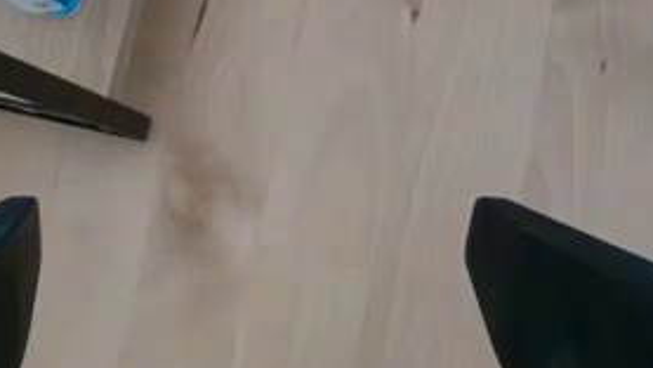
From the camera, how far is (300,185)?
31.1cm

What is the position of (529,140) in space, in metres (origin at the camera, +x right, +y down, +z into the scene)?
(0.073, -0.017, 0.301)

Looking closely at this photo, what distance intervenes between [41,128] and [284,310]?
13.4cm

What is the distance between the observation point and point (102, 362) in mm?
315

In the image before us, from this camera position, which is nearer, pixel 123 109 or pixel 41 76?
pixel 41 76

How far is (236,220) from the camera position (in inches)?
12.31

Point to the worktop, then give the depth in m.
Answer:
(411, 104), 0.307 m

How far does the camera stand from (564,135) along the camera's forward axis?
0.299 metres

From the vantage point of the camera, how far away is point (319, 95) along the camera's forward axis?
312 mm

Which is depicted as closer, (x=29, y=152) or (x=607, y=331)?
(x=607, y=331)

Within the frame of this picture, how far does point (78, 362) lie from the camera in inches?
12.47

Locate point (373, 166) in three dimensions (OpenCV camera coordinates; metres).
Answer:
(0.017, -0.007, 0.307)

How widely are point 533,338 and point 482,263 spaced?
15 millimetres

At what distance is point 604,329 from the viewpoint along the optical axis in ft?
0.279

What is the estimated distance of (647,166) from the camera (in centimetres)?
29.5

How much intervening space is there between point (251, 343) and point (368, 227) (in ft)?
0.213

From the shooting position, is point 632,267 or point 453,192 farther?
point 453,192

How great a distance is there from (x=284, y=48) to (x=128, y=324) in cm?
13.2
